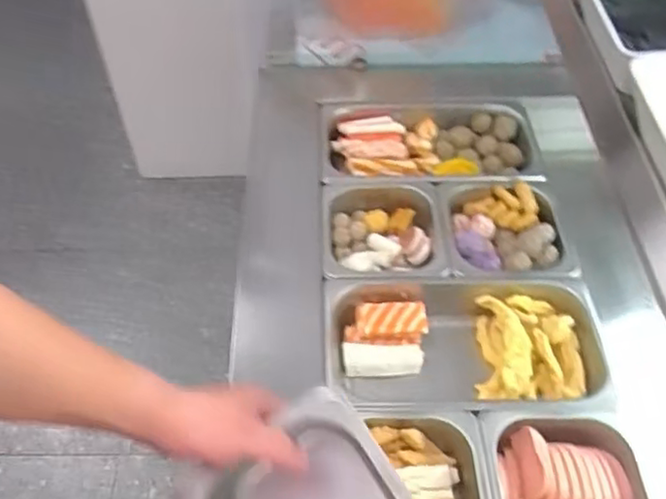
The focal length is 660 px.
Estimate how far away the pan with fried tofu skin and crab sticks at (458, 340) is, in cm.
79.3
